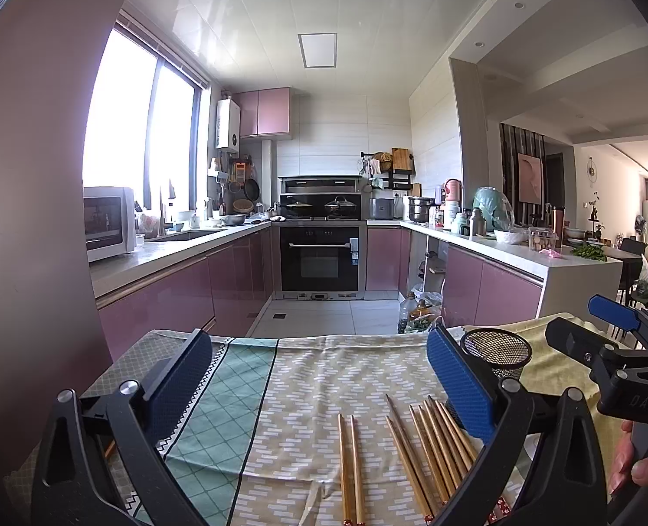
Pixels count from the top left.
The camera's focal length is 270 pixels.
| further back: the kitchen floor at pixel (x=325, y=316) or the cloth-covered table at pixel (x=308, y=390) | The kitchen floor. |
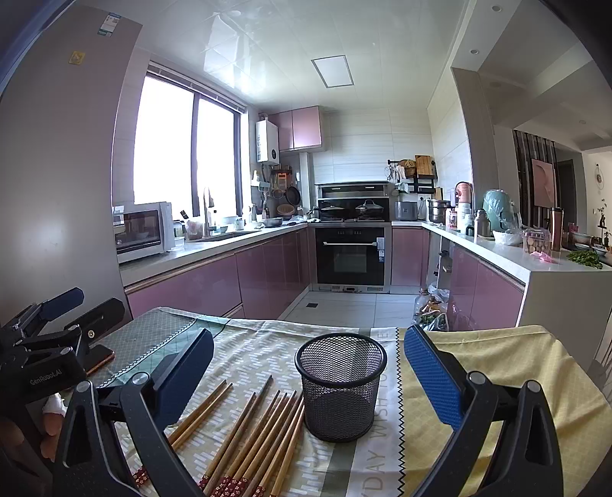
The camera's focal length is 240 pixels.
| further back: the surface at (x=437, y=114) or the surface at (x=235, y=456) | The surface at (x=437, y=114). |
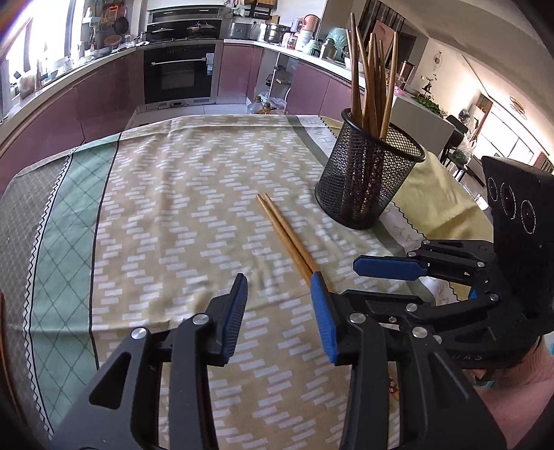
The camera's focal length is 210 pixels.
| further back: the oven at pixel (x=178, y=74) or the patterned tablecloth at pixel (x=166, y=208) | The oven. |
